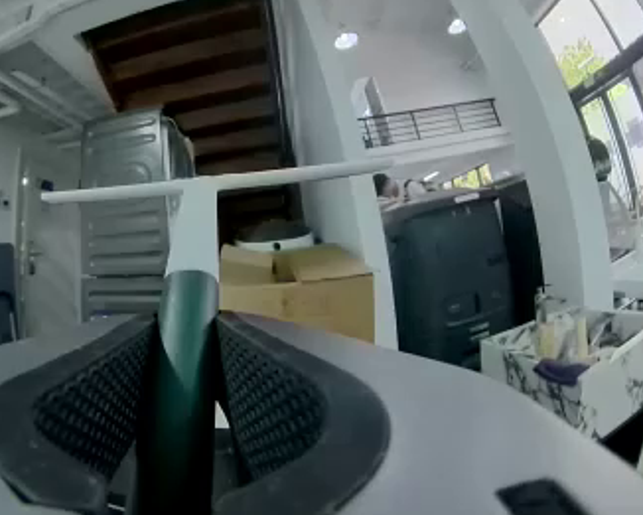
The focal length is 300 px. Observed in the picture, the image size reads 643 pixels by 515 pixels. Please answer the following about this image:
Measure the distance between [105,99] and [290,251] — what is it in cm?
181.1

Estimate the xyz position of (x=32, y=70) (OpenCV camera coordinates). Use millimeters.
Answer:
(-2151, -1363, 1238)

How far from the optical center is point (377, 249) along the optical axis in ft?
4.22

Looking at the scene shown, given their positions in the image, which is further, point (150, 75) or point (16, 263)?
point (16, 263)

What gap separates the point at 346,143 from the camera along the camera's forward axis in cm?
126.3

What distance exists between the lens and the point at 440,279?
1428 mm

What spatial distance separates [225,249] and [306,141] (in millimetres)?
1086

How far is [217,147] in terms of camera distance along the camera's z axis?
7.363 ft

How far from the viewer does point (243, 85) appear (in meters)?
1.84

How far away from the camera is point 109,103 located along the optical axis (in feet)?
5.24

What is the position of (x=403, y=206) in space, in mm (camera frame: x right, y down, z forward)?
(376, -219, 1431)

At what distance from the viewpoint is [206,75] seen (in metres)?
1.77

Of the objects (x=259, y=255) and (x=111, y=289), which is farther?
(x=259, y=255)

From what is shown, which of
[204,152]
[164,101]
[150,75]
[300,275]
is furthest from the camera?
[204,152]

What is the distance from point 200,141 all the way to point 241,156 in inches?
16.64

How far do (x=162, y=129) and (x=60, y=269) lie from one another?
2.38 metres

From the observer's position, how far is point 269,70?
1.84 m

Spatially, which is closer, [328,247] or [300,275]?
[300,275]

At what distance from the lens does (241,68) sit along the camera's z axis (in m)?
1.81

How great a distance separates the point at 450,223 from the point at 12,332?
3004mm

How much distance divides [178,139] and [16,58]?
1.58 m

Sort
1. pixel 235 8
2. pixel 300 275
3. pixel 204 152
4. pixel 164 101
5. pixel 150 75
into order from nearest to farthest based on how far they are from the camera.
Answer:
1. pixel 300 275
2. pixel 235 8
3. pixel 150 75
4. pixel 164 101
5. pixel 204 152

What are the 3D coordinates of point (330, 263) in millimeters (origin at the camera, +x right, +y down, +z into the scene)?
(33, 22, 1206)
